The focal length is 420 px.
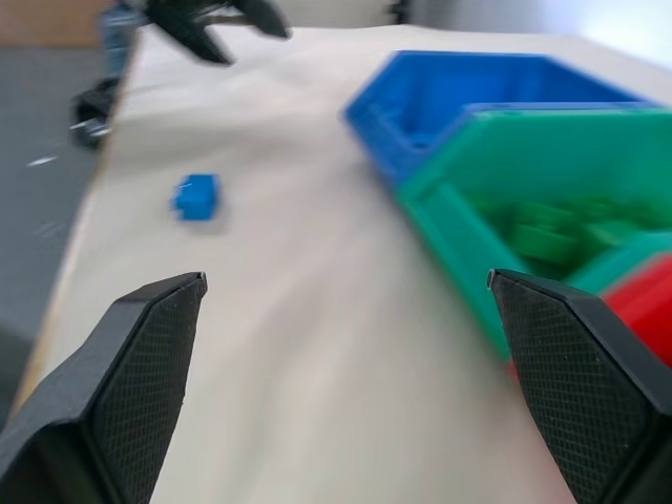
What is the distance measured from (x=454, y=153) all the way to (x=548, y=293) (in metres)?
0.166

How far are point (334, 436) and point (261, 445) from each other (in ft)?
0.095

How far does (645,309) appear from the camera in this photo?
14.2 centimetres

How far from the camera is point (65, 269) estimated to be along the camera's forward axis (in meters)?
0.225

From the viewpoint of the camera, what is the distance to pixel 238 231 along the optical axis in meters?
0.262

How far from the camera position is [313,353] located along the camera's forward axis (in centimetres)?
19.8

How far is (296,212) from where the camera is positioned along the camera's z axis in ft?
0.930

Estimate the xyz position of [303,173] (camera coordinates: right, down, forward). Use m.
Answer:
(-0.020, -0.060, 0.321)

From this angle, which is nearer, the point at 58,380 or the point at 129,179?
the point at 58,380

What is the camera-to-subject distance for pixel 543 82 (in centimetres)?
33.8

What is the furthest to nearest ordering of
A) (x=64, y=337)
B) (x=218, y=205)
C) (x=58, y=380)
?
(x=218, y=205)
(x=64, y=337)
(x=58, y=380)

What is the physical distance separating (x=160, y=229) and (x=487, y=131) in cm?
20.0

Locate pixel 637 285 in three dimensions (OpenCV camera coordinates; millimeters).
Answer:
(108, 12, 144)

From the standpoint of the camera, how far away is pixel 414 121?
0.344 meters

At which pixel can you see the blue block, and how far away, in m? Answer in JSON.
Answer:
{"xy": [196, 195], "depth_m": 0.256}

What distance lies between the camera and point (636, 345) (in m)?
0.065

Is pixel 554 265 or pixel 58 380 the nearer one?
pixel 58 380
